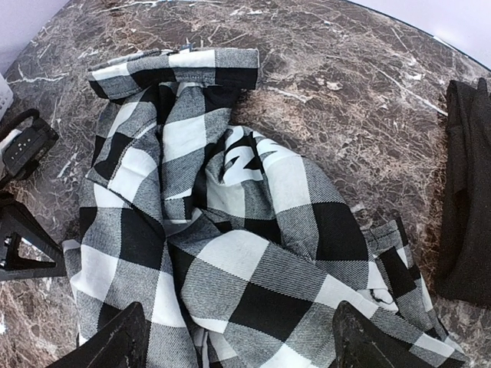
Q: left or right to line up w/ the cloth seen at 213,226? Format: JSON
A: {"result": "left"}
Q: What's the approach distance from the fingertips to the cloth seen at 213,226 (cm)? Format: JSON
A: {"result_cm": 10.3}
